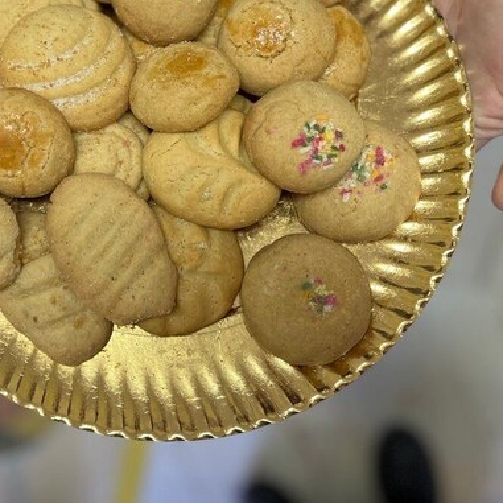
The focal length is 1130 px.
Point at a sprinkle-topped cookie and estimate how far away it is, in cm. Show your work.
Location: (305, 299)
Edges: (251, 259), (359, 338)
Apparent size = √((359 − 251)² + (338 − 259)²) = 134 px
Real size ≈ 5.7 cm
Depth = focal length × real size / apparent size = 1130 × 5.7 / 134 = 48.1 cm
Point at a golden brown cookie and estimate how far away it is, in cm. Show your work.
Location: (110, 248)
Edges: (66, 178), (152, 316)
Apparent size = √((152 − 66)² + (316 − 178)²) = 163 px
Real size ≈ 6.9 cm
Depth = focal length × real size / apparent size = 1130 × 6.9 / 163 = 47.8 cm
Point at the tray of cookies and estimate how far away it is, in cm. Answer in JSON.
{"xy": [165, 152], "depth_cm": 50.0}
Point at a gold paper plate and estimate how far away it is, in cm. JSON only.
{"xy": [213, 353], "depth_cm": 49.5}
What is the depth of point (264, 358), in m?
0.492
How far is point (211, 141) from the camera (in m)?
0.505
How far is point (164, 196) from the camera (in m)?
0.496
